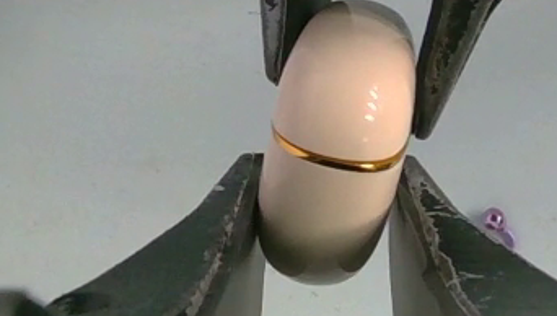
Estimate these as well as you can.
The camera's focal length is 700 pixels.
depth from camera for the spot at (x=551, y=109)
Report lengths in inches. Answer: 15.3 in from the camera.
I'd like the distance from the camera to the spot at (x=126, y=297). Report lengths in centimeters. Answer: Approximately 8.0 cm.
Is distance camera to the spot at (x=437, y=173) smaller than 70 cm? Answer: Yes
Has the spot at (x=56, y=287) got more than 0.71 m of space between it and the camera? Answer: No
